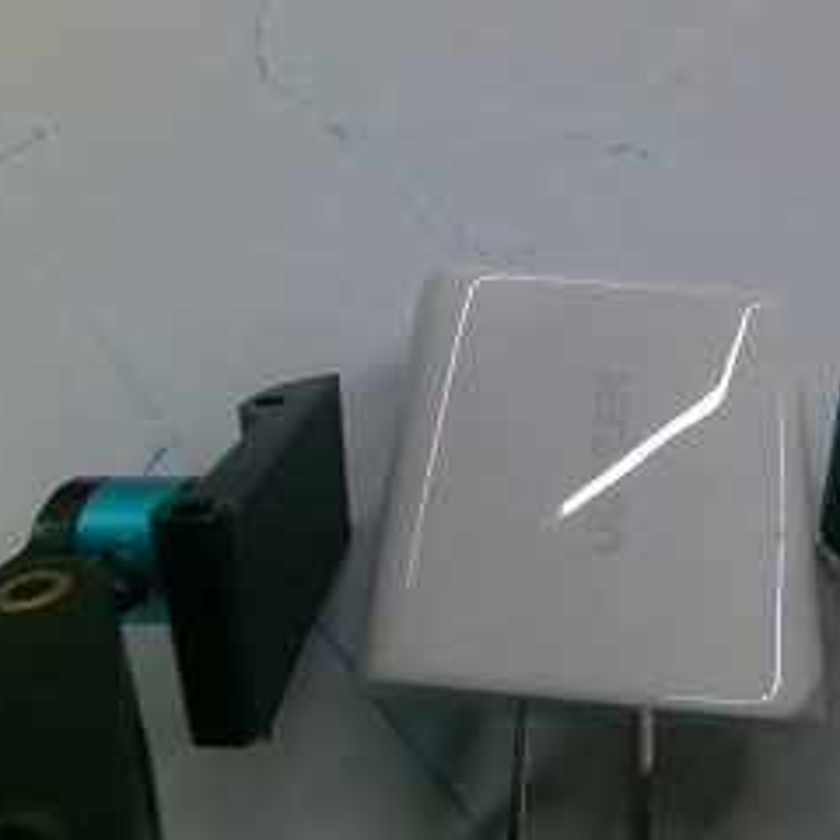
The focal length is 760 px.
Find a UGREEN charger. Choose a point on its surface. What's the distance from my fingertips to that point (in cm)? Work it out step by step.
Where the fingertips would meet: pixel (586, 470), depth: about 11.4 cm
UGREEN charger: pixel (596, 568), depth: about 7.6 cm
Ahead = object depth - fingertip depth = 7.6 - 11.4 = -3.8 cm
Right of the fingertips: about -0.2 cm
Down from the fingertips: about 0.7 cm
Straight-line distance = sqrt(ahead^2 + right^2 + down^2) = sqrt((-3.8)^2 + (-0.2)^2 + 0.7^2) = 3.9 cm
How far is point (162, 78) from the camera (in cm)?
13.7
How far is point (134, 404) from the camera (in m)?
0.109
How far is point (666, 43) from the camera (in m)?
0.147
